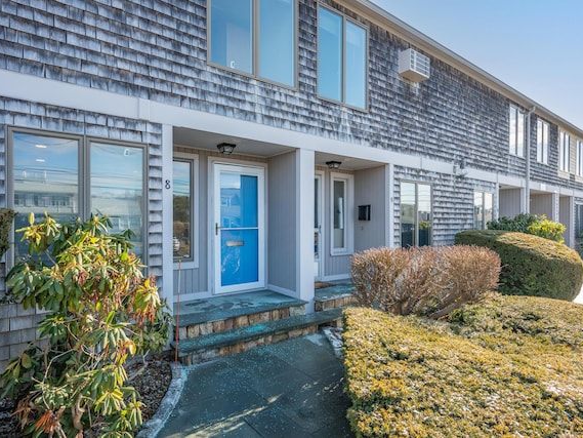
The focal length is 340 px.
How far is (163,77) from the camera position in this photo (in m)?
4.09

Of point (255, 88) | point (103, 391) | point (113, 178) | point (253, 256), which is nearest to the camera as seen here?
point (103, 391)

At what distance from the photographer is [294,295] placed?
5465mm

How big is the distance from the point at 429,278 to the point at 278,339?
83.7 inches

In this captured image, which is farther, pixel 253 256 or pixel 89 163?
pixel 253 256

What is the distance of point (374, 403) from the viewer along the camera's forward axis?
2159 millimetres

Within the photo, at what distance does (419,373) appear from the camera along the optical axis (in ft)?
7.72

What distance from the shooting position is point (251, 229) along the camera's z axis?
598 centimetres

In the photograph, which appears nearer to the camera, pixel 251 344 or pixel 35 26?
pixel 35 26

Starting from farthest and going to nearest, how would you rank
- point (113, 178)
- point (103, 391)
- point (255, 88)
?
point (255, 88) > point (113, 178) > point (103, 391)

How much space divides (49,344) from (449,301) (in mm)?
4366

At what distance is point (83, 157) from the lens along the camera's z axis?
11.8 feet

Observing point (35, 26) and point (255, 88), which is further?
point (255, 88)

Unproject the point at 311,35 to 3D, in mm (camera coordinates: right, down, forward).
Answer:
(332, -2994, 5499)

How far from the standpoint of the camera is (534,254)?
6.41 meters

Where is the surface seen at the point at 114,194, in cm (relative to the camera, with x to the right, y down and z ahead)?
(-203, -28, 383)

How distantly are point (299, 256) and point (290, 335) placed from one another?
4.15 ft

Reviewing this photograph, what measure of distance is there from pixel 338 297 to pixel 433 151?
4.32 metres

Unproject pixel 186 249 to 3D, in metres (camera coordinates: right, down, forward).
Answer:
(-1.66, 0.49, 5.34)

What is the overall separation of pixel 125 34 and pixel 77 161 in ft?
5.10

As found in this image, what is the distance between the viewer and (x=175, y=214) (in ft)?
17.1

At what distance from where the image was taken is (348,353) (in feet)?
9.09

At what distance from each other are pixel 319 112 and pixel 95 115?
132 inches
